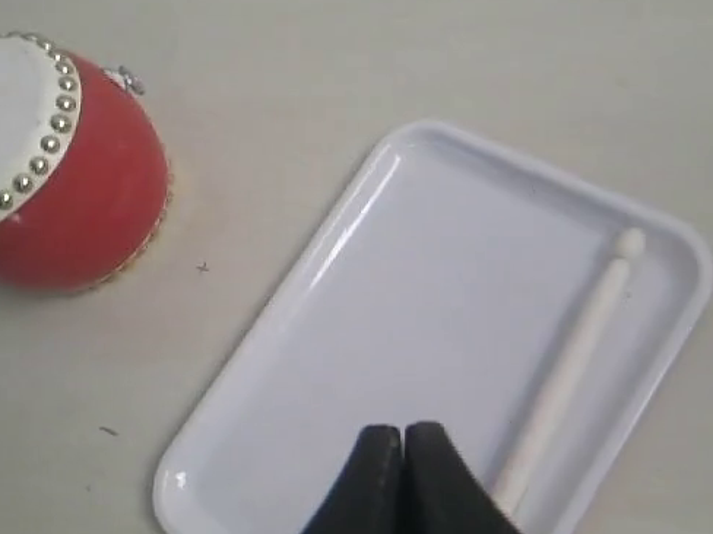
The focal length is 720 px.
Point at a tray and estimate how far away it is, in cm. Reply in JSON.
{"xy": [408, 292], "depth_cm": 38.2}
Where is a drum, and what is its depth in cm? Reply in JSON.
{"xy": [50, 175], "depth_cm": 36.6}
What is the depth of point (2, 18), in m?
0.577
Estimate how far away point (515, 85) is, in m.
0.405
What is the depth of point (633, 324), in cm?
34.1
